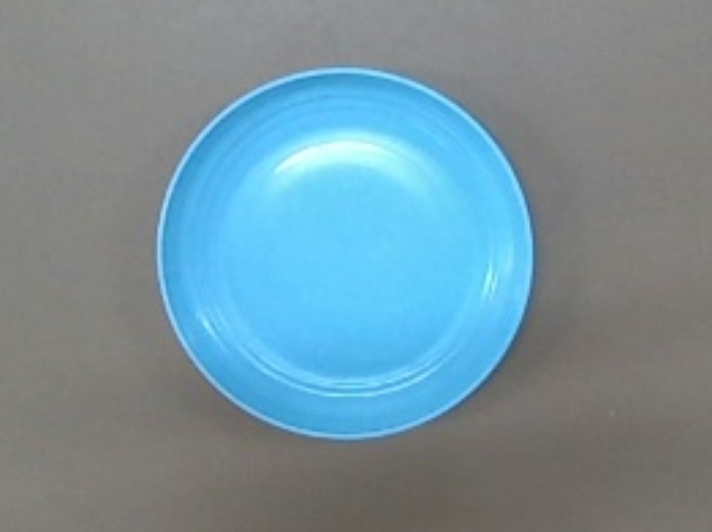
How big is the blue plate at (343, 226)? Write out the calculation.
Actual size ≈ 19.6 cm
Edges: (158, 253), (531, 253)
Size in the image = 531 - 158 = 373 px
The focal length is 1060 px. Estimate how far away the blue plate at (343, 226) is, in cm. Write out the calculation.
Depth = focal length × actual size / size in the image = 1060 × 19.6 / 373 = 55.7 cm
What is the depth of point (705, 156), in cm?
57.0
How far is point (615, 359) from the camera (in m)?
0.586
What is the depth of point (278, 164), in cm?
56.6
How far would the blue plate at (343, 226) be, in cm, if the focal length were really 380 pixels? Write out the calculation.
Depth = focal length × actual size / size in the image = 380 × 19.6 / 373 = 20.0 cm
